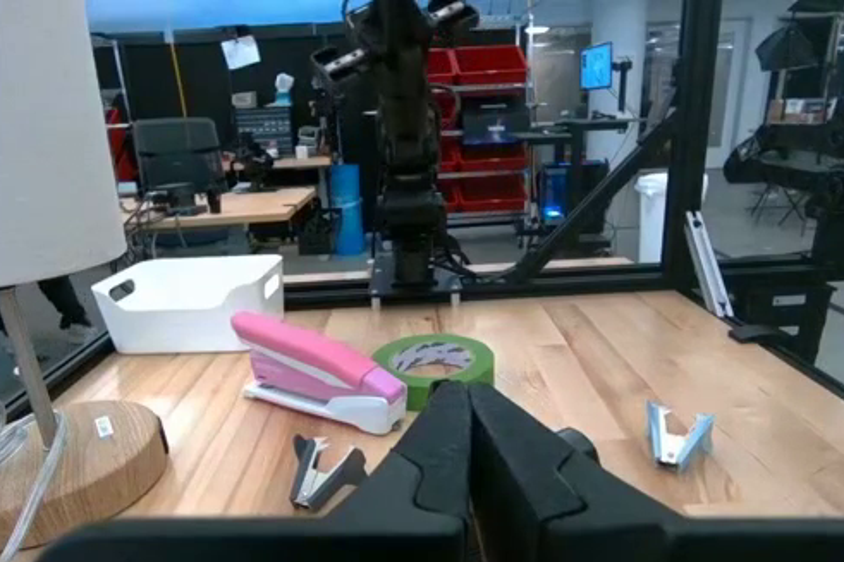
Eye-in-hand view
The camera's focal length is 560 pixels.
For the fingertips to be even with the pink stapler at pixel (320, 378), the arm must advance 33.0 cm.
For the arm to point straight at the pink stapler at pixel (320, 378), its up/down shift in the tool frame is 15.7 cm down.
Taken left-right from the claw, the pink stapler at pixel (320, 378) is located 9.5 cm to the left.
